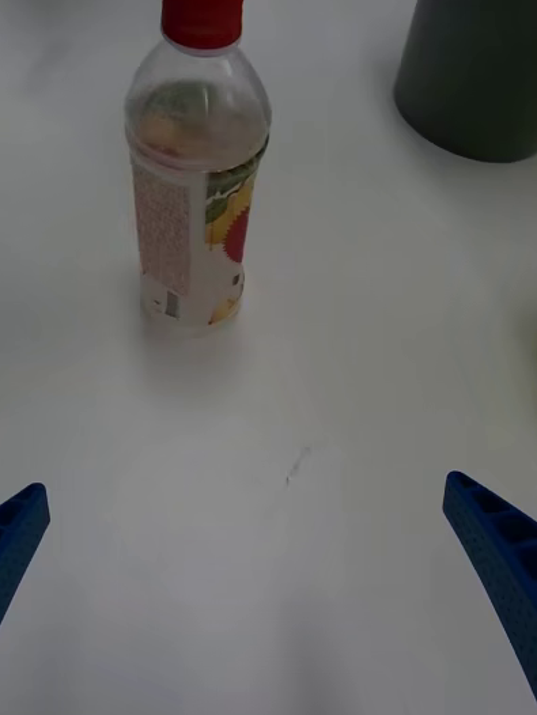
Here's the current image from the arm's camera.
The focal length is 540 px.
[INFO] the spot at pixel (x=343, y=670) depth: 27 cm
[INFO] measured depth of the spot at pixel (x=68, y=223): 38 cm
[INFO] the spot at pixel (x=287, y=339) depth estimate: 36 cm
[INFO] the spot at pixel (x=161, y=290) z-depth: 31 cm
[INFO] the spot at pixel (x=63, y=362) depth value: 32 cm
